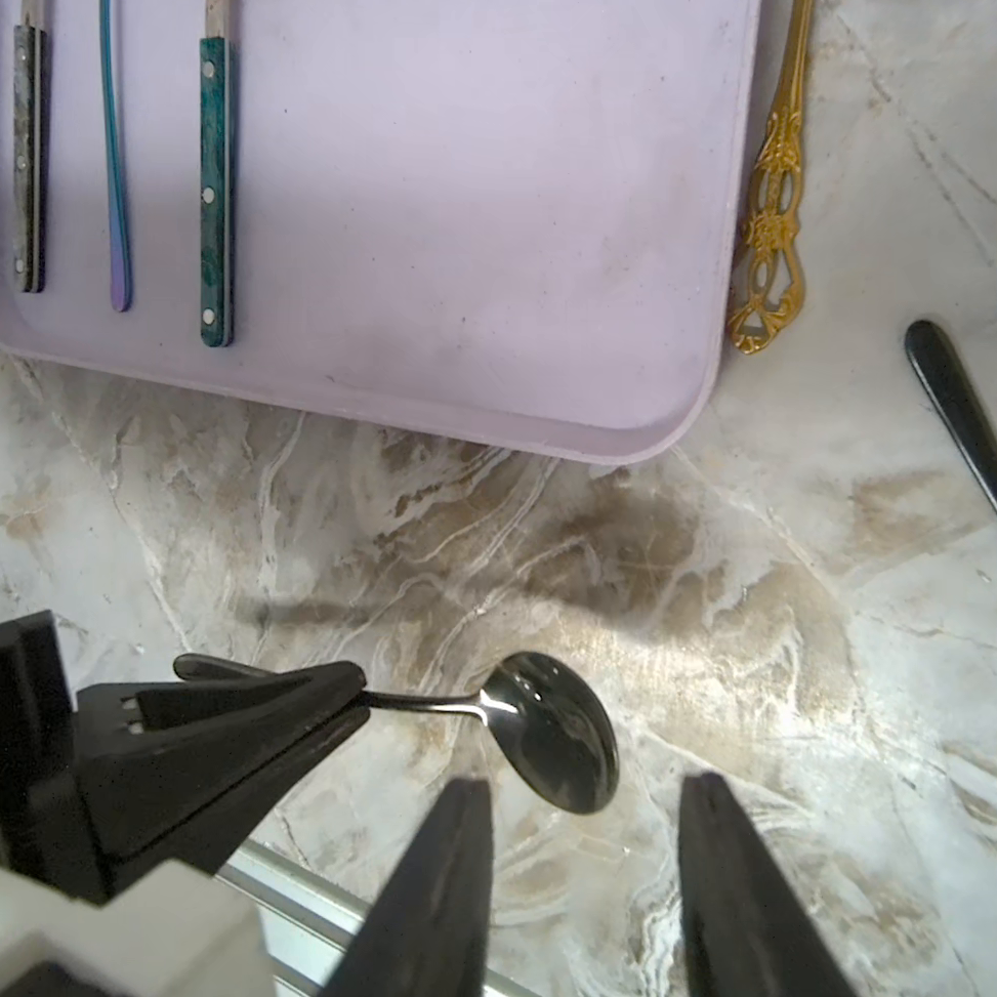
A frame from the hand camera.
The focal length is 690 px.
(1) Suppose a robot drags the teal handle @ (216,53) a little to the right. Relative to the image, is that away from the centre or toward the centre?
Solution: toward the centre
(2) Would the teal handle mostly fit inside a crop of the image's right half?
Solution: no
